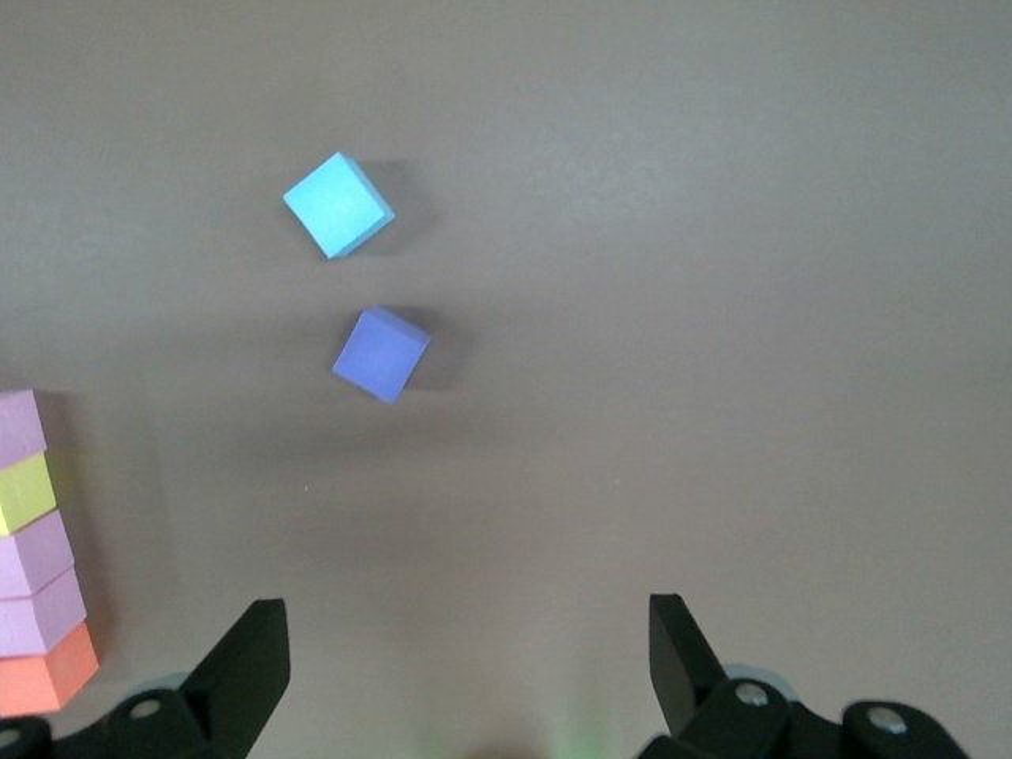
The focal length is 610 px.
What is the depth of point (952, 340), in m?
0.582
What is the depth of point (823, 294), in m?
0.571
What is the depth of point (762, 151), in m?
0.541
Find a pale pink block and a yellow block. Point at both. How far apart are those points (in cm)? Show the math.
Pale pink block: at (37, 620), depth ≈ 57.8 cm
Yellow block: at (26, 489), depth ≈ 57.4 cm
Offset in the image plane ≈ 12.6 cm
Depth offset = 57.8 - 57.4 = 0.4 cm
Distance = √(offset in the image plane² + depth offset²) = √(12.6² + 0.4²) = 12.6 cm
